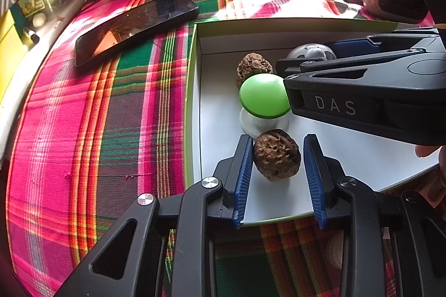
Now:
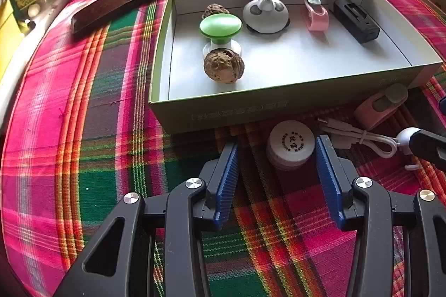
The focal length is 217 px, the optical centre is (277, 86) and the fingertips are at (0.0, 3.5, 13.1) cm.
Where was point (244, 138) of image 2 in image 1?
[290, 236]
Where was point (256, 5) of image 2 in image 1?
[303, 56]
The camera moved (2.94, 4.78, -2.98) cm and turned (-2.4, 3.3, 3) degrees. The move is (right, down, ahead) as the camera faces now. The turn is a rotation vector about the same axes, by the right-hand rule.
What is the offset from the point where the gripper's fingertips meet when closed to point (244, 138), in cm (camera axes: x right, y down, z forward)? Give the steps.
In image 1: (290, 236)
Lens distortion: too large to triangulate
Depth ≈ 13.7 cm
Right of the camera = (x - centre x) * depth / focal length = (244 - 277) * 13.7 / 217 = -2.1 cm
Down from the camera = (y - centre y) * depth / focal length = (138 - 86) * 13.7 / 217 = 3.3 cm
From the fingertips = (right, down, depth) - fingertips = (-2.1, 3.3, 13.7) - (0.0, 3.5, 13.1) = (-2.1, -0.2, 0.6) cm
Between the fingers? maybe
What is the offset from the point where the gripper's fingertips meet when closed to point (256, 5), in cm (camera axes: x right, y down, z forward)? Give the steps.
In image 1: (303, 56)
Lens distortion: too large to triangulate
Depth ≈ 19.9 cm
Right of the camera ≈ -2.0 cm
Down from the camera ≈ -7.8 cm
From the fingertips = (right, down, depth) - fingertips = (-2.0, -7.8, 19.9) - (0.0, 3.5, 13.1) = (-2.0, -11.3, 6.8) cm
Between the fingers? no
